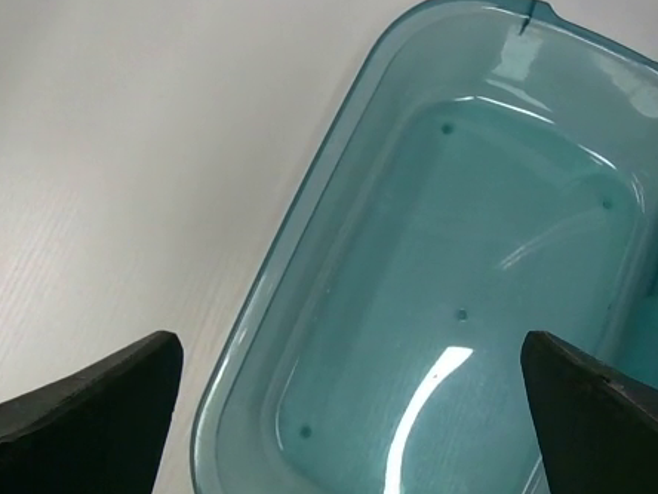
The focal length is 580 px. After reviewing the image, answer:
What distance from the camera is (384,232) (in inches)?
16.22

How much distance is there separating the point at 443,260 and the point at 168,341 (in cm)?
29.2

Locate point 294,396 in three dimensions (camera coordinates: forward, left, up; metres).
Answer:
(0.398, 0.023, -0.103)

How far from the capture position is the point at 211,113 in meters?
0.424

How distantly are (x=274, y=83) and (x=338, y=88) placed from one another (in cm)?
4.6

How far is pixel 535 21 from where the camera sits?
13.51 inches

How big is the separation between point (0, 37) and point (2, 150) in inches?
3.27

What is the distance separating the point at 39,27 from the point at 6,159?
0.325 feet

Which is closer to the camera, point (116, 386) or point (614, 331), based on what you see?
point (116, 386)

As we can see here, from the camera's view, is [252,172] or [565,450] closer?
[565,450]

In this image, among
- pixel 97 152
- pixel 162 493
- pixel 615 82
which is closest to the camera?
pixel 615 82

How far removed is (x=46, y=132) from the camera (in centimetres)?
42.3

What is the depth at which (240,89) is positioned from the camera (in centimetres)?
42.6

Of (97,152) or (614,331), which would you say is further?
(97,152)

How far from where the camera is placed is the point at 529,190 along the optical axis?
412 mm

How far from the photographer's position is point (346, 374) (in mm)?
399

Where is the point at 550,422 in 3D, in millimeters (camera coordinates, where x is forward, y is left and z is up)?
(126, -50, -39)

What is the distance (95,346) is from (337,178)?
20.2 centimetres

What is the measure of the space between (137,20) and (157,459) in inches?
14.94

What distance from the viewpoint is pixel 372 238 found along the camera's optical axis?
0.412 meters

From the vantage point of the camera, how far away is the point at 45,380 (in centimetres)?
40.1

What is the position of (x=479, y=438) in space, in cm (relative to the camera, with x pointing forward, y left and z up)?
(39.1, -10.4, -13.2)

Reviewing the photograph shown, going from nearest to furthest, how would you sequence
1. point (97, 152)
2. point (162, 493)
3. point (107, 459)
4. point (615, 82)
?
point (107, 459), point (615, 82), point (162, 493), point (97, 152)
